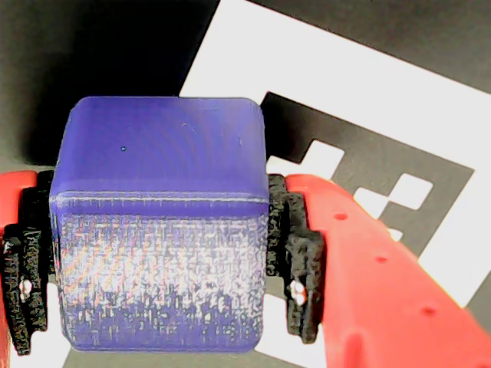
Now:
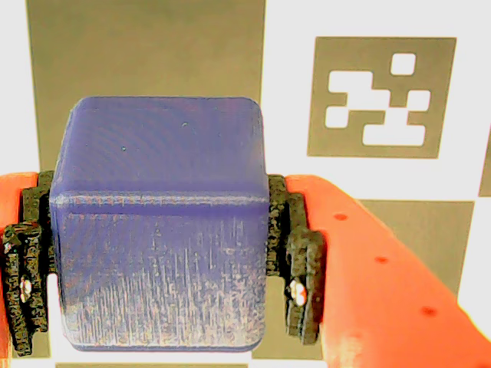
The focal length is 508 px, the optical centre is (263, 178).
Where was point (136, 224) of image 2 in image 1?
moved
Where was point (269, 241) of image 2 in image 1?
moved
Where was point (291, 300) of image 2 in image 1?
on the gripper
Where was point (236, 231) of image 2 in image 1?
moved
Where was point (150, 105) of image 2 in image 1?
moved
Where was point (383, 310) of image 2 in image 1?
moved
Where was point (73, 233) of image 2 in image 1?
moved
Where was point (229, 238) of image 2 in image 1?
moved
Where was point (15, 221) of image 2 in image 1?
moved
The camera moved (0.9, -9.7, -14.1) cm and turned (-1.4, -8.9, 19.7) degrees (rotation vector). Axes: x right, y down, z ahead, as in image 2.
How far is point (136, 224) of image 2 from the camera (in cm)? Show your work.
In image 1: it moved, so can't triangulate
Depth ≈ 10.6 cm
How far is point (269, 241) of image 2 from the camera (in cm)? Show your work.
In image 1: it moved, so can't triangulate
Depth ≈ 12.0 cm
